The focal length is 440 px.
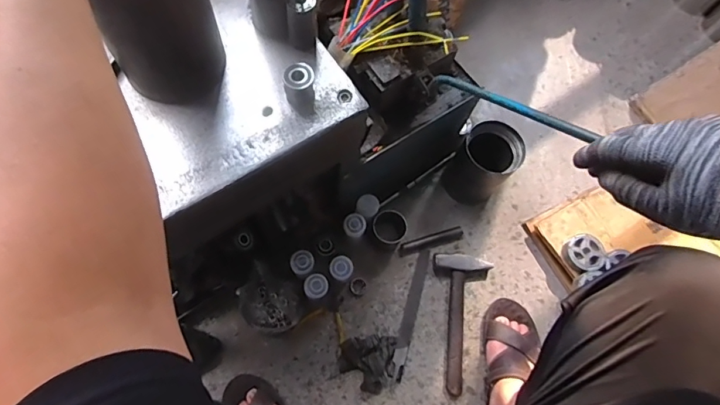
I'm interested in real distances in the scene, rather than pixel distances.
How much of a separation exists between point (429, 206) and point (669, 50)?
813mm

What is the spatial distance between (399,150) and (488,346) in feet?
1.440

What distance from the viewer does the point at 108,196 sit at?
0.222 m

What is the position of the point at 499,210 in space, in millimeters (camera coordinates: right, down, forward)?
(315, 17, 1024)

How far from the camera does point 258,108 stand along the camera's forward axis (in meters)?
0.572

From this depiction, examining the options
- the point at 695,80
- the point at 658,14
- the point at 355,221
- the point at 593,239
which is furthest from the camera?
the point at 658,14

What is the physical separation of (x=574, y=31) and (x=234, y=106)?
1.049m

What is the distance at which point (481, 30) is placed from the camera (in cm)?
118.1

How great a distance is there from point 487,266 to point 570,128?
515mm

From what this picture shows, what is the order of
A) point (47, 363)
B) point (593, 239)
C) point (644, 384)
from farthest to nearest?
point (593, 239) → point (644, 384) → point (47, 363)

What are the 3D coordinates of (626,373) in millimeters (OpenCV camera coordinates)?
(278, 178, 480)

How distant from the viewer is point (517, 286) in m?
0.964

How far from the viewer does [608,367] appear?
1.595 ft

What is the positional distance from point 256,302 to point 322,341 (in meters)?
0.155

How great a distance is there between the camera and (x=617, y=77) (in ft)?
3.886

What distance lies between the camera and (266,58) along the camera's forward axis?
594mm

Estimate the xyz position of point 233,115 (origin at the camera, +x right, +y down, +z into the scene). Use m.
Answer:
(-0.164, -0.112, 0.563)

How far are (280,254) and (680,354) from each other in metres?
0.648

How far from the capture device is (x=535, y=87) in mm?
1144

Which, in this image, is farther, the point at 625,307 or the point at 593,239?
the point at 593,239

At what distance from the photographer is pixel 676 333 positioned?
0.467 metres

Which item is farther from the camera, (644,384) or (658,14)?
(658,14)

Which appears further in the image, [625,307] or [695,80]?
[695,80]
